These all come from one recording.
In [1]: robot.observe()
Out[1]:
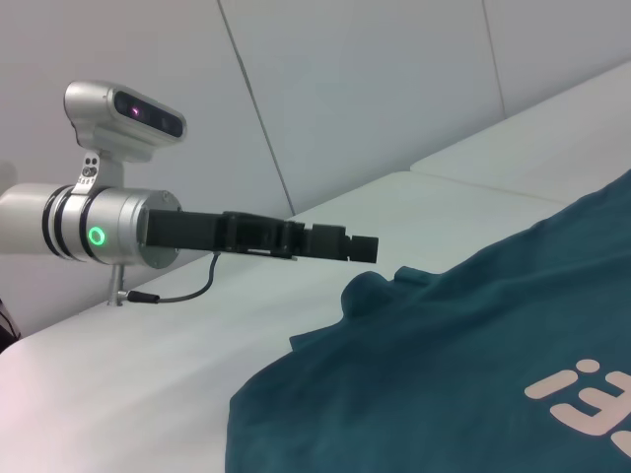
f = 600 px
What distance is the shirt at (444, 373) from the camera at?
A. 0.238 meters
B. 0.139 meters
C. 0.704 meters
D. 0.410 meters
D
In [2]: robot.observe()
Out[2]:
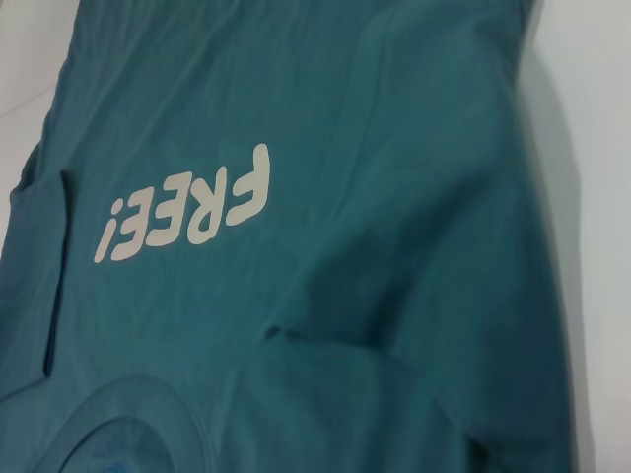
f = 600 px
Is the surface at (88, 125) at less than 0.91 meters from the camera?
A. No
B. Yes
B
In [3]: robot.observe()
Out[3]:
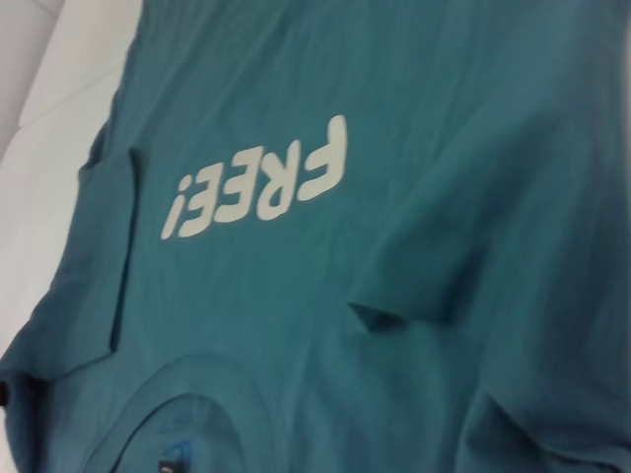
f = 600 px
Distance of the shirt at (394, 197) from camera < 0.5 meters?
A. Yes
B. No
A
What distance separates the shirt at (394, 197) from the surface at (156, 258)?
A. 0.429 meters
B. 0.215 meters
B
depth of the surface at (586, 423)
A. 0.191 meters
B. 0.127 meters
A
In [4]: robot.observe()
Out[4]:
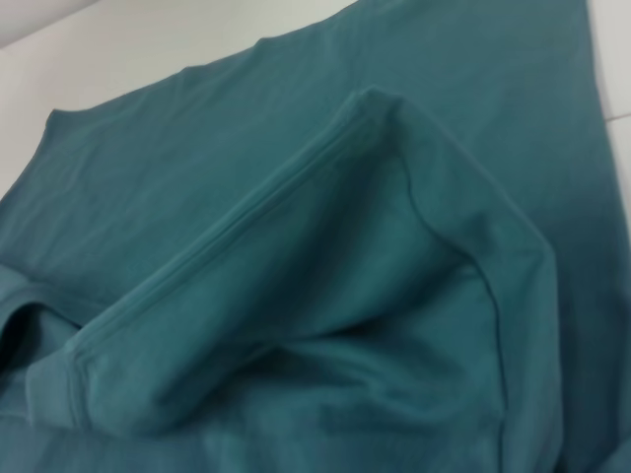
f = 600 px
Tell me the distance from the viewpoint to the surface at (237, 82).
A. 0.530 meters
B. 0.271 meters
A
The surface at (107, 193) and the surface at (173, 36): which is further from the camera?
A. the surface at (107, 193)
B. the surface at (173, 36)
B
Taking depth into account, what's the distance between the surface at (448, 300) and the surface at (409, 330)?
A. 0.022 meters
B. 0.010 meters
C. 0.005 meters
A
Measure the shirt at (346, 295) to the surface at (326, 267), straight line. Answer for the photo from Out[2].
0.014 meters
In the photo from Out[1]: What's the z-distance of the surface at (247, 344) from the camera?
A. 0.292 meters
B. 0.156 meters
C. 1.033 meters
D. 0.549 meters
D
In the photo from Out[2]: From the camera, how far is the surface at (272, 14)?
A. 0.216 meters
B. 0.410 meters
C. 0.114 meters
B
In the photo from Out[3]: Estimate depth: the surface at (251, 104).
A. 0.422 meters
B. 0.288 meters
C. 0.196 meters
A
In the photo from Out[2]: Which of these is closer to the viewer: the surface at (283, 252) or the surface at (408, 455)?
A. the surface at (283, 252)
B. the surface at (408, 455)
B
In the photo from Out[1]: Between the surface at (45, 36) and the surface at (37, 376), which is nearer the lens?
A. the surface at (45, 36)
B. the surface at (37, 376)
B
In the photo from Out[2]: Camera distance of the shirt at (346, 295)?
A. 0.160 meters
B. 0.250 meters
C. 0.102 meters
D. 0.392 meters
B
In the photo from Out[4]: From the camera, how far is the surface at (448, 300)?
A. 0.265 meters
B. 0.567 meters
A
